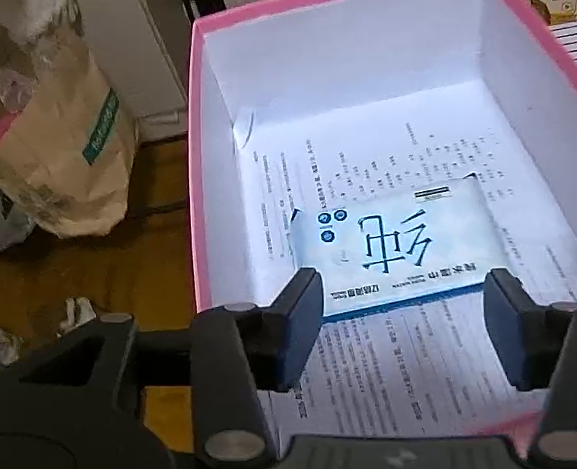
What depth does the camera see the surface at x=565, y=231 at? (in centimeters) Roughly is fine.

~31 cm

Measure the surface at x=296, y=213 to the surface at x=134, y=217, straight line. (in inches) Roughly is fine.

~40 in

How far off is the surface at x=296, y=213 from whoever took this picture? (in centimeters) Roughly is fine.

~35 cm

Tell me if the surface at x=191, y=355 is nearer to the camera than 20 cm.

Yes

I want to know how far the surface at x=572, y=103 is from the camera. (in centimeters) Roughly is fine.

~26 cm

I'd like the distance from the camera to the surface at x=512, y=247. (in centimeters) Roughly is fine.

~32 cm

